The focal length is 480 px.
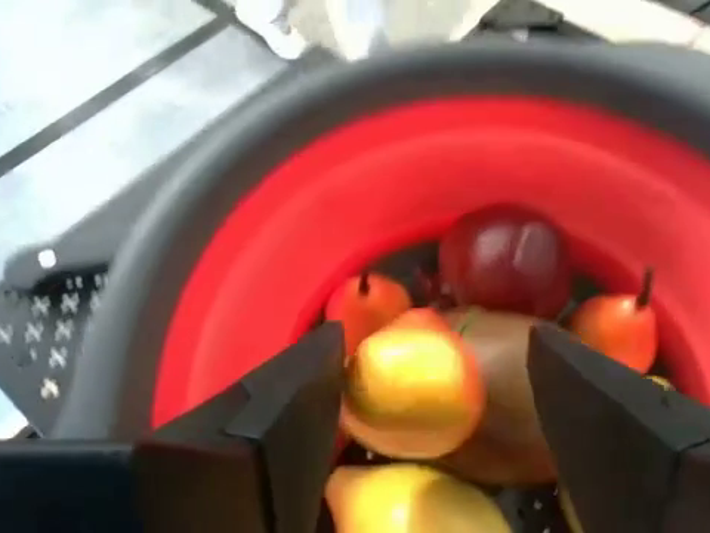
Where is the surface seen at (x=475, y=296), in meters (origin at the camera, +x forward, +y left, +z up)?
(0.154, -0.040, -0.010)

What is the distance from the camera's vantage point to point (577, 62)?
0.142 metres

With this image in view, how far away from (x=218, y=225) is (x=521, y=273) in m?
0.092

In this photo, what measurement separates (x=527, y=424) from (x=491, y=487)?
0.082ft

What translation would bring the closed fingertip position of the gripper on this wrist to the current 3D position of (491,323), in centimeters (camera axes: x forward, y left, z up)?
(2.2, -1.9, 0.4)

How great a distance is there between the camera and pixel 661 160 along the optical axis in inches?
5.66

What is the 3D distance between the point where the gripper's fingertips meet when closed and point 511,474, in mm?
45

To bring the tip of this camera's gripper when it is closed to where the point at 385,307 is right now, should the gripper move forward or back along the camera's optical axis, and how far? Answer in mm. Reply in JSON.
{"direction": "forward", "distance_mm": 48}

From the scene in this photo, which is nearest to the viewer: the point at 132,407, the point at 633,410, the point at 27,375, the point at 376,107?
the point at 633,410

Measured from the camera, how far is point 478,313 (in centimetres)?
13.6

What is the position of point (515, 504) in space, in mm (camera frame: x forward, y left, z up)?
(132, -46, -68)

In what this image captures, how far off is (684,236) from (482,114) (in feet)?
0.251

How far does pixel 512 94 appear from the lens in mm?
152

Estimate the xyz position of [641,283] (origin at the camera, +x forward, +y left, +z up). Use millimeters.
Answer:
(156, -98, -6)

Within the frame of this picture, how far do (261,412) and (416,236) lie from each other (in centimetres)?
11.5

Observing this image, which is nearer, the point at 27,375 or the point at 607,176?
the point at 607,176

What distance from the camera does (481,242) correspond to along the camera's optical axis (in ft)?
0.511

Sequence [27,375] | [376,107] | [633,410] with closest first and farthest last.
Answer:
[633,410]
[376,107]
[27,375]

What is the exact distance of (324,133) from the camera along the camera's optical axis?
15.0 centimetres

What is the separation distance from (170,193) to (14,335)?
0.396 feet

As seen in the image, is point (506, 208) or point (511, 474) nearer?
point (511, 474)

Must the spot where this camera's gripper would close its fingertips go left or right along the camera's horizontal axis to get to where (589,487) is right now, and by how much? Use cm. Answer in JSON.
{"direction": "right", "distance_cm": 2.0}

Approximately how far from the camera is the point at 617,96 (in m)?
0.142

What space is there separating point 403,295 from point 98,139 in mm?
1632

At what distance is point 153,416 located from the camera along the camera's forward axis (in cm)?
11.1

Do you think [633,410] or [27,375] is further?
[27,375]

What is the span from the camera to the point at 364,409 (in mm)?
103
